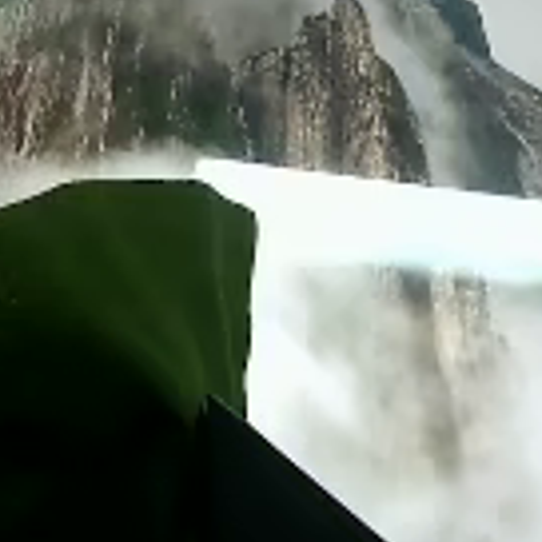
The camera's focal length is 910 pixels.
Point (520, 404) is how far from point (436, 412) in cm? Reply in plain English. Between point (436, 412) and point (520, 404), the distance is 5.2 cm.
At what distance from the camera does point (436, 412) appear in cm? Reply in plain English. The camera sees point (436, 412) at a depth of 59.1 cm.
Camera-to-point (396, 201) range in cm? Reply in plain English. The picture puts point (396, 201) at a depth of 62.8 cm.
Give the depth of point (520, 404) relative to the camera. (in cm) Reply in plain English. Measured from the camera, point (520, 404) is 59.3 cm away.
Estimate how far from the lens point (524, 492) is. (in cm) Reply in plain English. The picture puts point (524, 492) at a depth of 57.7 cm.
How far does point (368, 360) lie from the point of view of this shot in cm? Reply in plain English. Point (368, 360) is at a depth of 60.0 cm.
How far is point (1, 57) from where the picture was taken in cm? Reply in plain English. The estimated depth of point (1, 57) from the camera is 65.1 cm.
